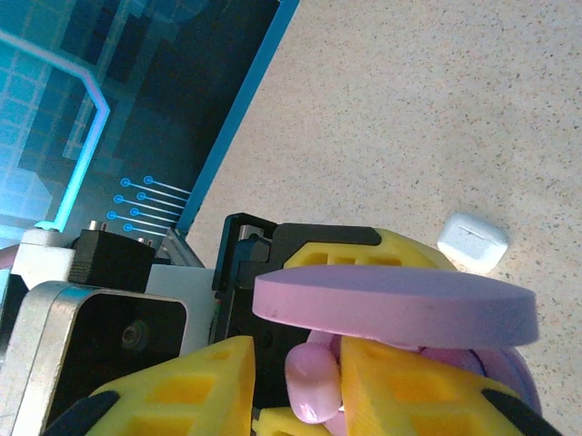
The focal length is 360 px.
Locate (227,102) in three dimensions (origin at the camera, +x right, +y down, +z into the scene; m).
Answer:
(-0.133, -0.247, 0.734)

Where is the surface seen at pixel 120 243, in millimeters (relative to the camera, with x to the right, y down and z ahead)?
(-52, 7, 107)

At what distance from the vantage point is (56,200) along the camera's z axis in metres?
0.633

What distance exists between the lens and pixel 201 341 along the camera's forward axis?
140 mm

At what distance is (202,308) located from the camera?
142 mm

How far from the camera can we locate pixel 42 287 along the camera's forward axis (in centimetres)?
9.2

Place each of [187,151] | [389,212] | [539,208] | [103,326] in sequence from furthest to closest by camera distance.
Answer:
[187,151], [389,212], [539,208], [103,326]

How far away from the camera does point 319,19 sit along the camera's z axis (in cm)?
58.9

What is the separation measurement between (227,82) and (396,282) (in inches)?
28.62

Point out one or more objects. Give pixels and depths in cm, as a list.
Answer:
- closed white case [471, 241]: 33.0 cm
- lid [391, 304]: 5.9 cm

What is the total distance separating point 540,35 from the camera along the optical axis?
34.8 cm

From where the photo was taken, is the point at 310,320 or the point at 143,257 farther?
the point at 143,257

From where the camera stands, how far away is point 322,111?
53.7 cm

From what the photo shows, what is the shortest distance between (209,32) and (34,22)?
0.883 feet

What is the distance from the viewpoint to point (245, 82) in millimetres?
717

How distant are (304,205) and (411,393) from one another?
0.451 m

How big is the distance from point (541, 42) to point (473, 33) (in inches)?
2.92

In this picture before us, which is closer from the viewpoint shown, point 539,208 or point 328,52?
point 539,208
